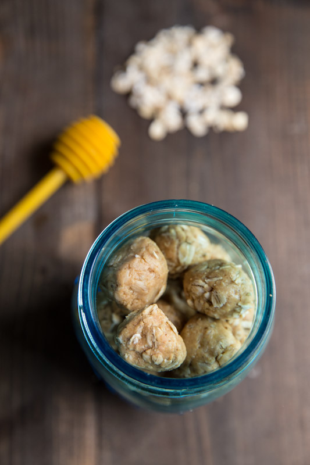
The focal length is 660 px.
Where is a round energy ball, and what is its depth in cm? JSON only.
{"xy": [136, 274], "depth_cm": 28.8}
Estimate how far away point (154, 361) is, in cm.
27.9
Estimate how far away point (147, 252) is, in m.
0.291
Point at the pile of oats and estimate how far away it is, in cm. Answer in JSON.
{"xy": [184, 82], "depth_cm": 43.5}
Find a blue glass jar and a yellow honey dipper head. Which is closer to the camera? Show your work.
Blue glass jar: pixel (151, 383), depth ≈ 26.9 cm
Yellow honey dipper head: pixel (86, 149), depth ≈ 40.2 cm
Compare the depths: 26.9 < 40.2
Answer: blue glass jar
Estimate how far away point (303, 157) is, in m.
0.429
